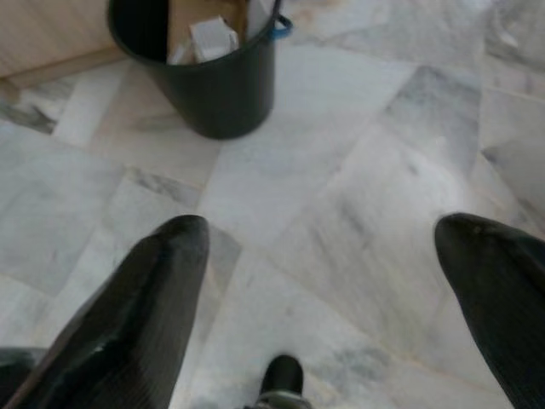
For the spot at pixel 509,233 and the spot at pixel 495,148, whose distance to the camera is larger?
=> the spot at pixel 495,148
What's the z-distance of the spot at pixel 454,39 from the camera?
=> 81.8 centimeters
The spot at pixel 515,311 and the spot at pixel 146,187: which of them is farther from the lens?
=> the spot at pixel 146,187
What's the depth to the spot at pixel 146,134?
=> 81.8 centimeters
Work out how far the spot at pixel 252,228 is from the camera's viewpoint.
=> 70.0 centimeters
